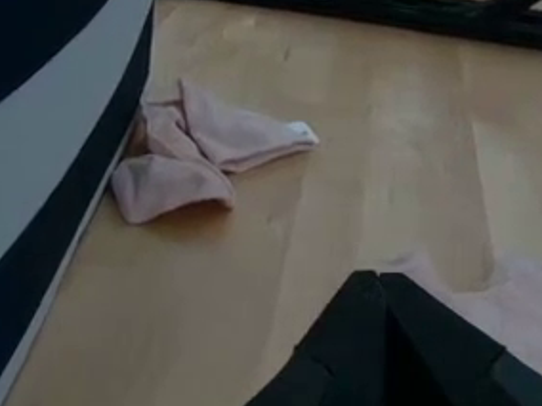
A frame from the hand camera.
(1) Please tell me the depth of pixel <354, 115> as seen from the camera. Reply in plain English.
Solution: Pixel <354, 115> is at a depth of 508 mm.
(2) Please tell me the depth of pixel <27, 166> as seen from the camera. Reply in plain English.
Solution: Pixel <27, 166> is at a depth of 241 mm.
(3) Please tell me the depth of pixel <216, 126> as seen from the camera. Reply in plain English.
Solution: Pixel <216, 126> is at a depth of 442 mm.
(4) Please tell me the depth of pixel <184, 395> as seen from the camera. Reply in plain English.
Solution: Pixel <184, 395> is at a depth of 295 mm.
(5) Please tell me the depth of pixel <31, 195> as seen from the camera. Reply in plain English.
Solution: Pixel <31, 195> is at a depth of 253 mm.
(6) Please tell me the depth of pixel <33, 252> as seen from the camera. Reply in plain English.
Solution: Pixel <33, 252> is at a depth of 276 mm.
